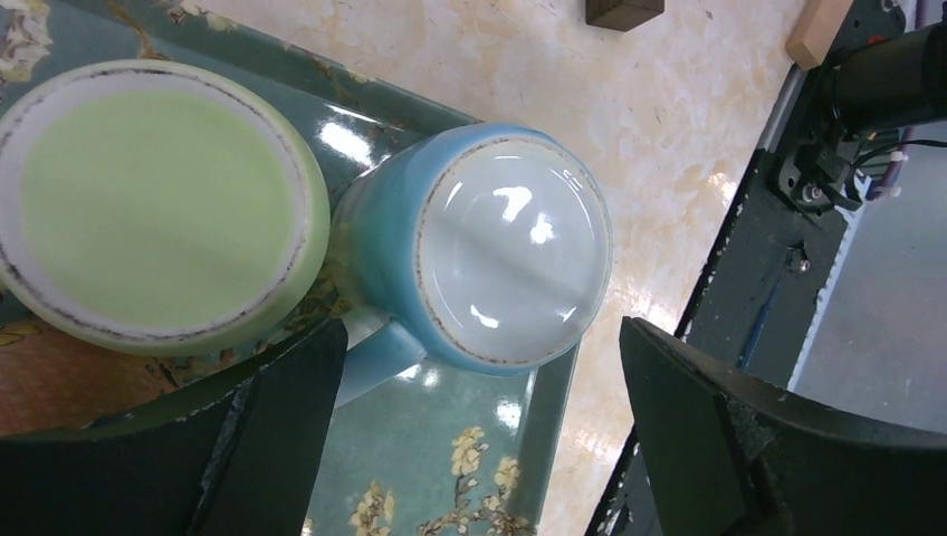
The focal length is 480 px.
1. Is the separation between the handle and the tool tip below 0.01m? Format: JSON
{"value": false}
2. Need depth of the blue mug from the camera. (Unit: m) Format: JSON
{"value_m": 0.142}
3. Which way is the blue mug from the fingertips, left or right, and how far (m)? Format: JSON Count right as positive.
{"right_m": -0.003}
